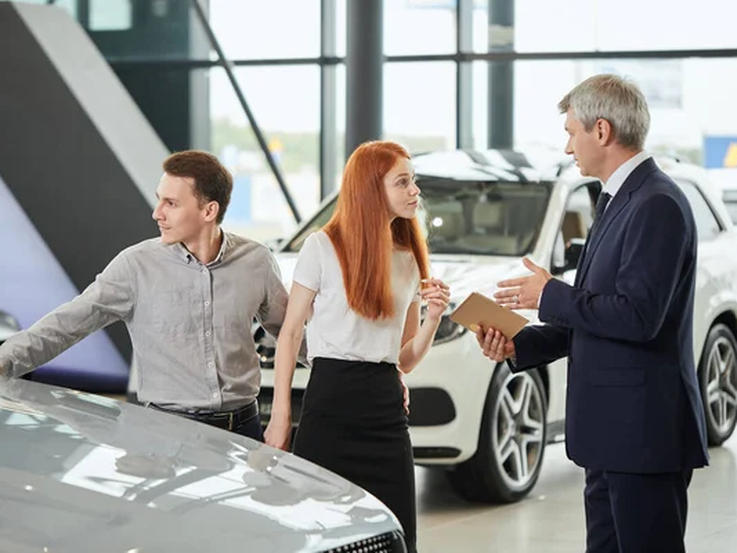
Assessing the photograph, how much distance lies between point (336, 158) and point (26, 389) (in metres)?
9.26

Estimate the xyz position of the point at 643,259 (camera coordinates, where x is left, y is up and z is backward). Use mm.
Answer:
(-705, 44, -3792)

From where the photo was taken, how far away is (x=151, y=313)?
4306mm

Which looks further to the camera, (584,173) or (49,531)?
(584,173)

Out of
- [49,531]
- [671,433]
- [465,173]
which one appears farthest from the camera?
[465,173]

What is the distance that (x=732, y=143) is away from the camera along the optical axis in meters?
11.5

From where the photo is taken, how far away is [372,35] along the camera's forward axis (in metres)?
11.8

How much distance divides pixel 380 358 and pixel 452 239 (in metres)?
3.82

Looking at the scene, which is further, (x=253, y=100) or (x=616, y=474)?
(x=253, y=100)

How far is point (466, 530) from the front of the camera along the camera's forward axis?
22.6 ft

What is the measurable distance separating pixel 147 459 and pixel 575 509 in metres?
4.40

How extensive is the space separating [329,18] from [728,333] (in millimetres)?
5135

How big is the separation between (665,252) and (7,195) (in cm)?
856

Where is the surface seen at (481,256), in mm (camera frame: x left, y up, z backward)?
(-617, 109, -8062)

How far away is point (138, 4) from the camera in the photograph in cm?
1257

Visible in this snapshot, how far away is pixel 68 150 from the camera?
1125 cm

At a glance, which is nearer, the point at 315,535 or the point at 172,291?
the point at 315,535

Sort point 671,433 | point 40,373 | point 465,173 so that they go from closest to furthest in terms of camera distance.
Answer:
1. point 671,433
2. point 465,173
3. point 40,373

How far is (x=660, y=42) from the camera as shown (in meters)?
11.6

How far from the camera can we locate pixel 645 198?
3833mm

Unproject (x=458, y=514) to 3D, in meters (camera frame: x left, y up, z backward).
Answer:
(-0.44, -1.17, -7.24)

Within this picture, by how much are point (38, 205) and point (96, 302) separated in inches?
288

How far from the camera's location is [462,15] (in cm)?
1235
